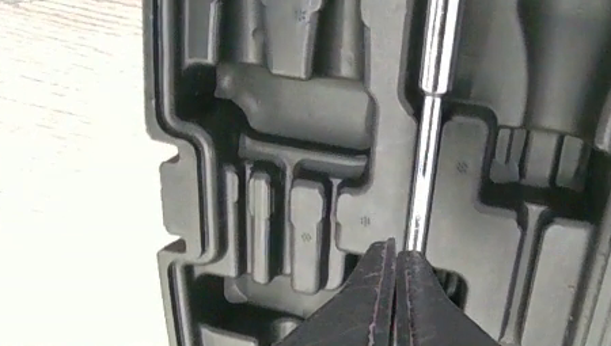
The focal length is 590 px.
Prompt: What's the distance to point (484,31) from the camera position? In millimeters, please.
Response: 160

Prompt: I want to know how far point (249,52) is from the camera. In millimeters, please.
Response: 189

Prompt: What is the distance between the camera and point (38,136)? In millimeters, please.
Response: 254

